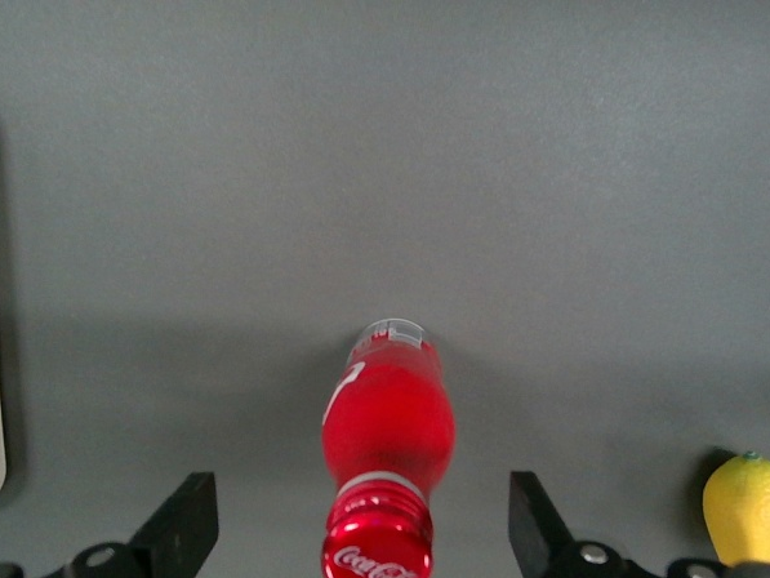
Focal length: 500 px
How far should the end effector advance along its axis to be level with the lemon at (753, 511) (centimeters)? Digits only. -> 9.9
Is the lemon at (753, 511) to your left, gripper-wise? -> No.
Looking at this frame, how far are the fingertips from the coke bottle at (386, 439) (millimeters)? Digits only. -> 16
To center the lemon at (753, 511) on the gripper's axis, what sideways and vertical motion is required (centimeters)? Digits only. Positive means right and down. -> [20.2, 6.6]
